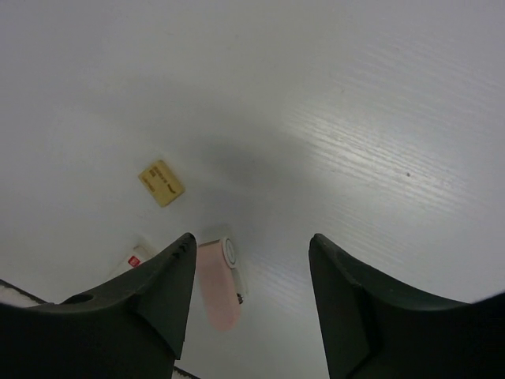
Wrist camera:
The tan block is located 4.8 inches from the end effector's fingertips.
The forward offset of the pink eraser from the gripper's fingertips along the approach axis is 0.6 inches.
